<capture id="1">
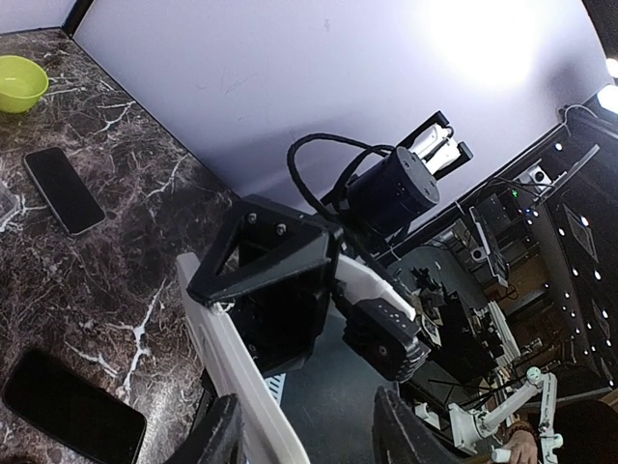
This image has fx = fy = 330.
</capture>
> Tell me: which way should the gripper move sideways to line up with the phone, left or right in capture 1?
left
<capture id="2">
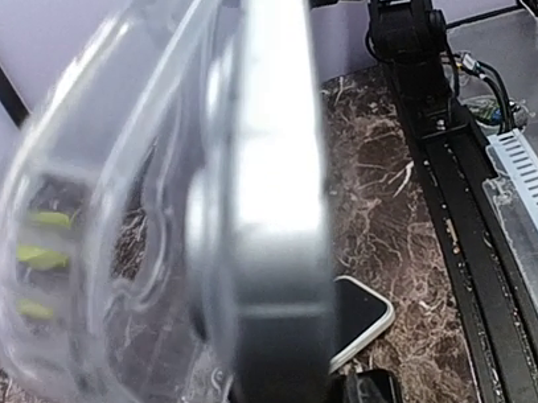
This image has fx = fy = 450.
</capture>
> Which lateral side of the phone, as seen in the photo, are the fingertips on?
left
